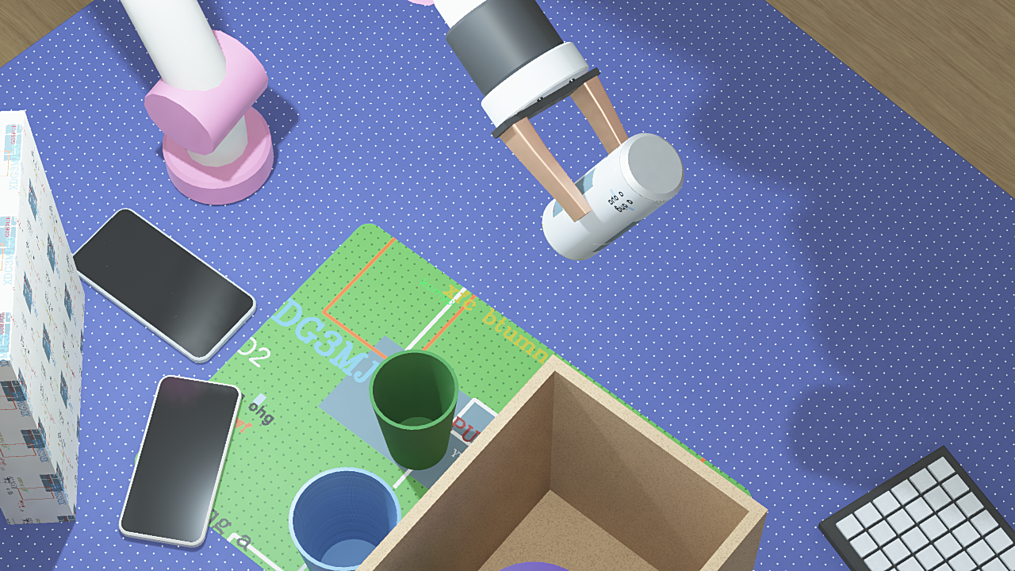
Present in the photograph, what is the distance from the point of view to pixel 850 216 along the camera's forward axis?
6.692 feet

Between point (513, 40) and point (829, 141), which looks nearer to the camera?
point (513, 40)

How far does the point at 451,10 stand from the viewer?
1699 mm

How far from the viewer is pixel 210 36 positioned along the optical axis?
1915 millimetres

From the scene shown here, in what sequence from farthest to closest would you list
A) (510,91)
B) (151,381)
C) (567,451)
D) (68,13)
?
(68,13) > (151,381) > (567,451) > (510,91)

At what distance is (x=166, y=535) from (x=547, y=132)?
51.0 cm

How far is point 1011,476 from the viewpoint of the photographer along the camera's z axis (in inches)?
75.42

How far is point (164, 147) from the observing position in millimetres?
2035

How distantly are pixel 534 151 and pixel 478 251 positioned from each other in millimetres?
350

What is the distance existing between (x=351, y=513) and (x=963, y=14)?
1.747 meters

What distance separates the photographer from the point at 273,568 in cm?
187.4

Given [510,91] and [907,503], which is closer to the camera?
[510,91]

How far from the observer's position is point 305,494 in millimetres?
1794

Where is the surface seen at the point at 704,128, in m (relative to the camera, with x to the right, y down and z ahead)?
(0.179, -0.143, 2.085)

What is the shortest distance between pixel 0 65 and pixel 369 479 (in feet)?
5.408

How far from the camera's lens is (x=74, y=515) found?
1.888 metres

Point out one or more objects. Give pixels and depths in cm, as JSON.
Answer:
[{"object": "phone", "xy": [163, 285], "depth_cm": 199.5}, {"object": "can", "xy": [616, 196], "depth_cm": 166.0}]

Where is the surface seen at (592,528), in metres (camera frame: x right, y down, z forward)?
(0.070, 0.200, 1.888)
